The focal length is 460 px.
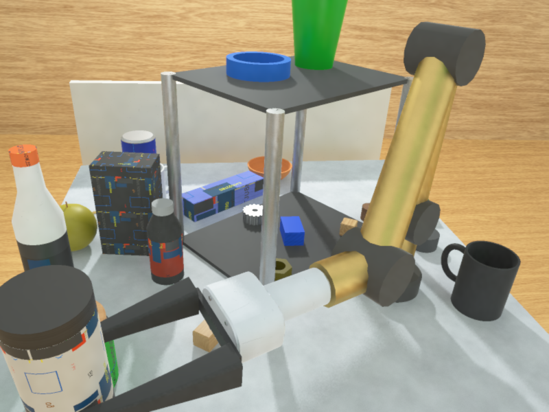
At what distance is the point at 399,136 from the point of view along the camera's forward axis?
525 millimetres

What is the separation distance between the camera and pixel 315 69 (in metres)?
0.73

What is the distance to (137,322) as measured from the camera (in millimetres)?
419

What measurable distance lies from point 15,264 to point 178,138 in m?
1.81

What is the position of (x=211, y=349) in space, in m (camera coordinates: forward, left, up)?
(0.584, 0.080, -0.182)

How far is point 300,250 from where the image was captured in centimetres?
78.4

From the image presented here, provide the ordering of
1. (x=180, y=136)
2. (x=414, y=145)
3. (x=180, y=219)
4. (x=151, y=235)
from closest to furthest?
(x=414, y=145) → (x=151, y=235) → (x=180, y=219) → (x=180, y=136)

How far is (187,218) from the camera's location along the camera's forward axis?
34.41 inches

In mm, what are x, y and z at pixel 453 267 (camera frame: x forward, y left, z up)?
(774, -303, -104)

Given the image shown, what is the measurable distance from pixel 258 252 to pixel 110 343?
321 millimetres

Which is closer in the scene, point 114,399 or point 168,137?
point 114,399

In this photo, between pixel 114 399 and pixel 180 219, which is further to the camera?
pixel 180 219

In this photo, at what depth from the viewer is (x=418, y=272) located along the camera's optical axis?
697 millimetres

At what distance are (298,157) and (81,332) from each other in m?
0.68

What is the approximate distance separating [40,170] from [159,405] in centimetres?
34.1

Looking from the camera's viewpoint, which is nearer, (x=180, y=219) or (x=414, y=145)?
(x=414, y=145)

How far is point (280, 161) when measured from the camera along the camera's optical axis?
0.55 meters

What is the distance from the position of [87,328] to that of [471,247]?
55.4 centimetres

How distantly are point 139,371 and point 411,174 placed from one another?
0.39 meters

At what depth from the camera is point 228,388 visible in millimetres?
386

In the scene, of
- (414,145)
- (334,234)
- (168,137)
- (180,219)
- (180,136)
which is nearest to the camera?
(414,145)

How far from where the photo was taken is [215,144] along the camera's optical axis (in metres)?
1.15

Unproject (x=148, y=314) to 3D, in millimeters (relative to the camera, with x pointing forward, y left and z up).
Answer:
(422, 116, -100)
